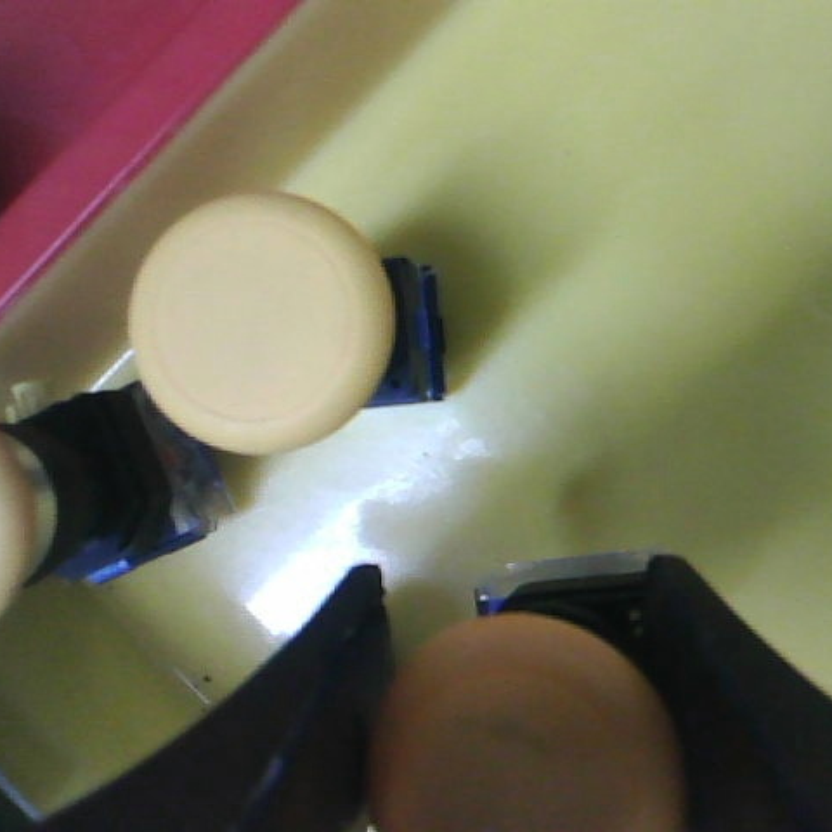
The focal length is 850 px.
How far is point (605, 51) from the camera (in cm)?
19.7
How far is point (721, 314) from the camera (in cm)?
19.5
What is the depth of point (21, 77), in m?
0.203
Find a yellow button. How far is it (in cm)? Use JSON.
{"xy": [262, 311], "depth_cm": 12.5}
